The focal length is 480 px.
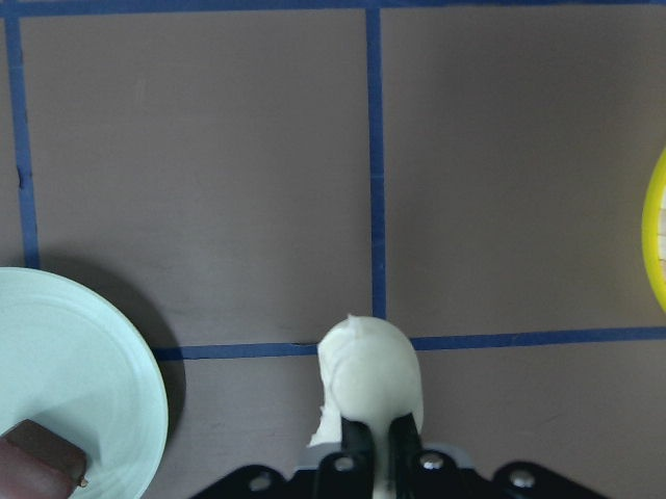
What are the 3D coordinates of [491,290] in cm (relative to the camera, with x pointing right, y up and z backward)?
(11.2, -3.1, -34.9)

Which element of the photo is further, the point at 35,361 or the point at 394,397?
the point at 35,361

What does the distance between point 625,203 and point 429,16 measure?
19.3cm

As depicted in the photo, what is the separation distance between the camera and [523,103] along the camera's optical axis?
33.5 cm

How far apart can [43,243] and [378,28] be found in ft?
0.904

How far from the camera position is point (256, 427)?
0.355 m

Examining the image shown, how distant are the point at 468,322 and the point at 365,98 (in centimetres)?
17.6

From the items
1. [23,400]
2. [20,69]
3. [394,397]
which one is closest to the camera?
[394,397]

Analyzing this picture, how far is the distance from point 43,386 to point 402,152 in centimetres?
30.5

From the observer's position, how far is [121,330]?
33.2 cm

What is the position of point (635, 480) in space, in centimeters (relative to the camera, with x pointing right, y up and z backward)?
(22.9, -17.9, -36.9)

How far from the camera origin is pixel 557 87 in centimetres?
33.5

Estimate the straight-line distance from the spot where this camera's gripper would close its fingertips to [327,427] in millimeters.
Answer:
17

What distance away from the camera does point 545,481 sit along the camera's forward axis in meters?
0.104

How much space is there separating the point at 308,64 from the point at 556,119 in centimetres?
17.7

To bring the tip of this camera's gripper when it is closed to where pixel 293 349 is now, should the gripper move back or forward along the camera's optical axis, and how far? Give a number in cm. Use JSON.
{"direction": "forward", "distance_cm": 18.9}

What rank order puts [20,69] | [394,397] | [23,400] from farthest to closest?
[23,400]
[20,69]
[394,397]

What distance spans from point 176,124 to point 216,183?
4.8cm

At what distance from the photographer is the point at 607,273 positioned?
35.0cm

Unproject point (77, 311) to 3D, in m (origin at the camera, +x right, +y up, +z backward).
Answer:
(-0.183, -0.044, -0.338)

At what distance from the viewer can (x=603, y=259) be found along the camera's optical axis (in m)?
0.349

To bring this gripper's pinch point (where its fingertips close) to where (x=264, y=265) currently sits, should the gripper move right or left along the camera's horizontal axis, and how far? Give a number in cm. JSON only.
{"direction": "left", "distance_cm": 6.4}

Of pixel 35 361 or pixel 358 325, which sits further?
pixel 35 361

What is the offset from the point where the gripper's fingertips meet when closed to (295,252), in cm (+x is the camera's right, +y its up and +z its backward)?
(-4.2, 5.6, -18.1)

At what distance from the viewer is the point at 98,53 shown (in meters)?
0.323

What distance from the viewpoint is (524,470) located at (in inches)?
4.18

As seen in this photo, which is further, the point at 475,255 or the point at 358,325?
the point at 475,255
